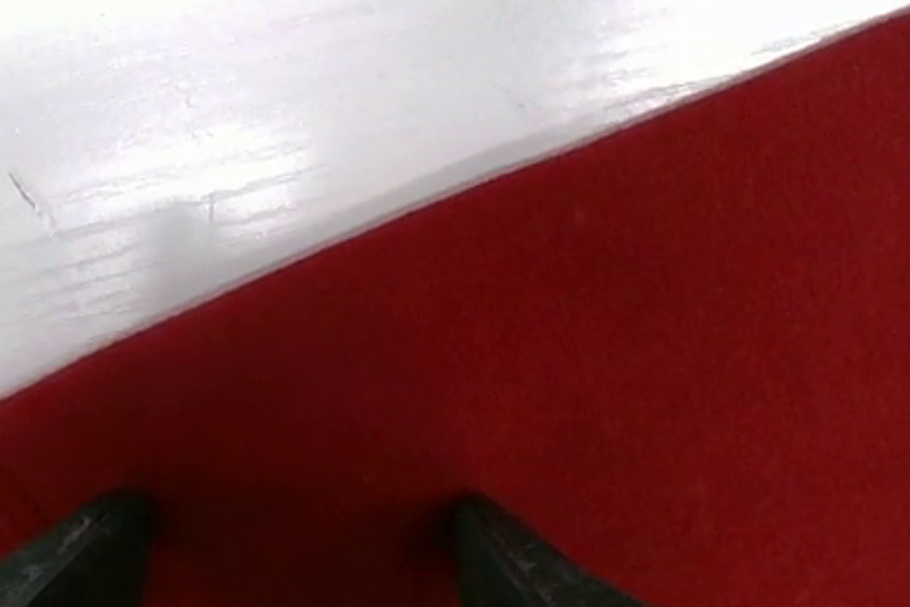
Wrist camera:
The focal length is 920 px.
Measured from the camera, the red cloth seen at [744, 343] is 138 millimeters away.
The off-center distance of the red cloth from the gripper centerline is 69 millimeters to the right.
